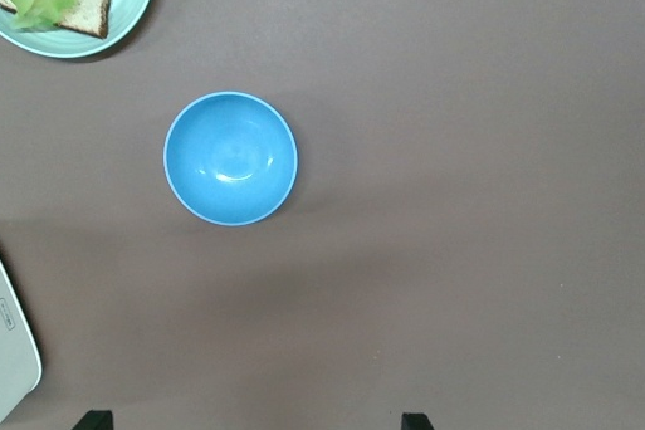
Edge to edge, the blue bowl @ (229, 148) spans 13.4 centimeters.
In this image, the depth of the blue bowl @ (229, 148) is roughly 52.2 centimeters.
